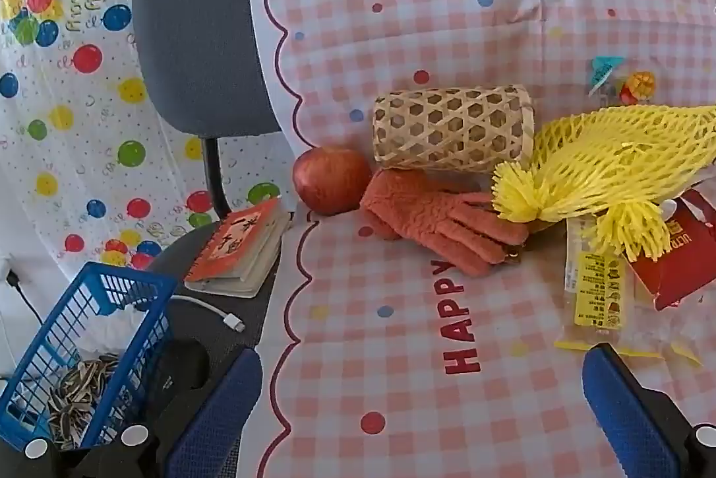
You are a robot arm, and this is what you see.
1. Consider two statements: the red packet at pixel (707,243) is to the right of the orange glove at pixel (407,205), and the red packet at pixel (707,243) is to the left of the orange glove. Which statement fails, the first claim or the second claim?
The second claim.
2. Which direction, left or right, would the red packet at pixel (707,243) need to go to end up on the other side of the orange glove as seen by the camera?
Left.
